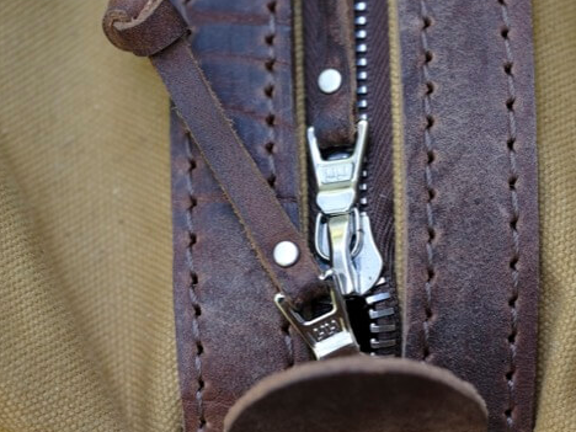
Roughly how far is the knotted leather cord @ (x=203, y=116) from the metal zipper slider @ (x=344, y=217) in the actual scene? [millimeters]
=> 30
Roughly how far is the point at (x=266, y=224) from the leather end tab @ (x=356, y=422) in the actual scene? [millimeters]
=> 38
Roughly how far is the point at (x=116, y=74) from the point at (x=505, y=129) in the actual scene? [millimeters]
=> 72
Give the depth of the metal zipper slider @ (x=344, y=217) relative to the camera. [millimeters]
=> 277
